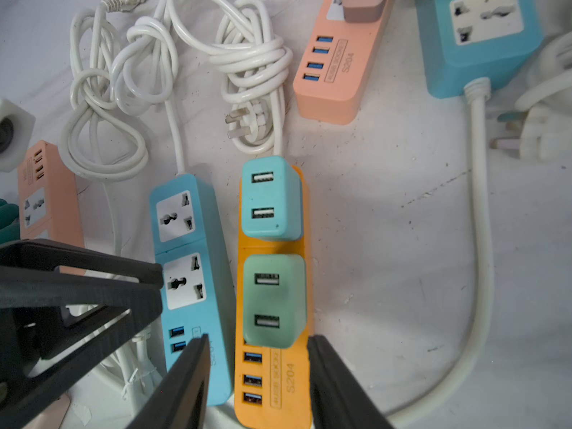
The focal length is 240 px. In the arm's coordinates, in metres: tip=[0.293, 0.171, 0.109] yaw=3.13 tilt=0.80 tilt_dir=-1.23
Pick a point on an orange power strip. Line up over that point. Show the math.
Orange power strip: pixel (273, 377)
Going straight down, the gripper lands at: (276, 336)
Offset right in the image ≈ -0.014 m
Offset up in the image ≈ -0.030 m
Image right, in the arm's axes = (cos(yaw), sin(yaw)) = (cos(3.13), sin(3.13)) = (-1.000, 0.012)
Image up, in the arm's axes = (-sin(yaw), cos(yaw)) = (-0.012, -1.000)
Move = offset right × image right + offset up × image up = -0.014 × (-1.000, 0.012) + (-0.030) × (-0.012, -1.000) = (0.014, 0.030) m
Target = tip + move = (0.293, 0.171) + (0.014, 0.030) = (0.307, 0.201) m
Length of the move = √(0.014² + 0.030²) = 0.033 m
Already lined up (within 0.02 m)? 0.033 ≥ 0.02, so no
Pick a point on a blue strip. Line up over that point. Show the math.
Blue strip: pixel (190, 261)
Going straight down, the gripper lands at: (276, 336)
Offset right in the image ≈ -0.077 m
Offset up in the image ≈ 0.039 m
Image right, in the arm's axes = (cos(yaw), sin(yaw)) = (cos(3.13), sin(3.13)) = (-1.000, 0.012)
Image up, in the arm's axes = (-sin(yaw), cos(yaw)) = (-0.012, -1.000)
Move = offset right × image right + offset up × image up = -0.077 × (-1.000, 0.012) + 0.039 × (-0.012, -1.000) = (0.077, -0.040) m
Target = tip + move = (0.293, 0.171) + (0.077, -0.040) = (0.370, 0.131) m
Length of the move = √(0.077² + (-0.040)²) = 0.087 m
Already lined up (within 0.02 m)? 0.087 ≥ 0.02, so no
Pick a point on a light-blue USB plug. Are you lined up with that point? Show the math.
Light-blue USB plug: pixel (271, 198)
Going straight down, the gripper lands at: (276, 336)
Offset right in the image ≈ 0.001 m
Offset up in the image ≈ 0.066 m
Image right, in the arm's axes = (cos(yaw), sin(yaw)) = (cos(3.13), sin(3.13)) = (-1.000, 0.012)
Image up, in the arm's axes = (-sin(yaw), cos(yaw)) = (-0.012, -1.000)
Move = offset right × image right + offset up × image up = 0.001 × (-1.000, 0.012) + 0.066 × (-0.012, -1.000) = (-0.002, -0.066) m
Target = tip + move = (0.293, 0.171) + (-0.002, -0.066) = (0.291, 0.105) m
Length of the move = √((-0.002)² + (-0.066)²) = 0.066 m
Lined up (within 0.02 m)? 0.066 ≥ 0.02, so no
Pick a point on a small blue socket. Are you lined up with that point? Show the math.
Small blue socket: pixel (482, 41)
Going straight down, the gripper lands at: (276, 336)
Offset right in the image ≈ 0.128 m
Offset up in the image ≈ 0.159 m
Image right, in the arm's axes = (cos(yaw), sin(yaw)) = (cos(3.13), sin(3.13)) = (-1.000, 0.012)
Image up, in the arm's axes = (-sin(yaw), cos(yaw)) = (-0.012, -1.000)
Move = offset right × image right + offset up × image up = 0.128 × (-1.000, 0.012) + 0.159 × (-0.012, -1.000) = (-0.130, -0.157) m
Target = tip + move = (0.293, 0.171) + (-0.130, -0.157) = (0.163, 0.014) m
Length of the move = √((-0.130)² + (-0.157)²) = 0.204 m
Lined up (within 0.02 m)? 0.204 ≥ 0.02, so no
